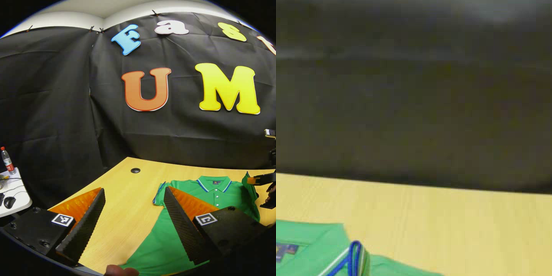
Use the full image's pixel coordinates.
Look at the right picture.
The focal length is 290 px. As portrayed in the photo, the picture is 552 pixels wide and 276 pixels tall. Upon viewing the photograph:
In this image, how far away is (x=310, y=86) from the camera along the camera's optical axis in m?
0.331

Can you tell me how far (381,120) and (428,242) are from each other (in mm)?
172

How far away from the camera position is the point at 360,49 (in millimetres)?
306

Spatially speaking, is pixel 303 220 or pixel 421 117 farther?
pixel 421 117

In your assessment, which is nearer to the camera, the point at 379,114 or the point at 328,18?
the point at 328,18

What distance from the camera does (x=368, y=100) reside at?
1.104ft

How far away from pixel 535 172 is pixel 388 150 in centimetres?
20.7

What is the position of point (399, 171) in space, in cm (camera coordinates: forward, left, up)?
(38.5, 1.9, -5.2)

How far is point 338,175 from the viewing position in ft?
1.293

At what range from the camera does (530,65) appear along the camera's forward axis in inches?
11.74

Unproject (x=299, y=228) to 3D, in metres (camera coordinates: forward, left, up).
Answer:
(0.273, 0.121, -0.110)

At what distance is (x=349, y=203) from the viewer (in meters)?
0.334

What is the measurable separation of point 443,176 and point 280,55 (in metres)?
0.277

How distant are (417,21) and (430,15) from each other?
0.052ft

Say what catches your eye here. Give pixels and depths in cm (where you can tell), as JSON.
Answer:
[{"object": "desk", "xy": [511, 238], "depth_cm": 29.1}, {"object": "blue-trimmed sleeve cuff", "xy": [355, 269]}]

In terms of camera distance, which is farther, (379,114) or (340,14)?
(379,114)

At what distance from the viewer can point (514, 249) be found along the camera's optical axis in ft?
0.903

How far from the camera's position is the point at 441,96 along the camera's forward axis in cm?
32.8
